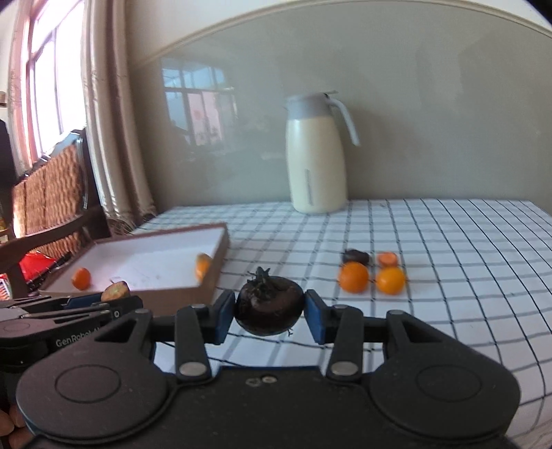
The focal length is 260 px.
Q: the surface at 164,264 further than 690 millimeters from cam
A: No.
Q: In terms of depth, which comes first from the camera: the surface at 413,288 or the surface at 120,185? Answer in a sentence.
A: The nearer to the camera, of the surface at 413,288 and the surface at 120,185, is the surface at 413,288.
Q: Guess how far the surface at 111,151 is from the lens. Answer in a sentence.
A: Seen from the camera, the surface at 111,151 lies at a depth of 687 millimeters.
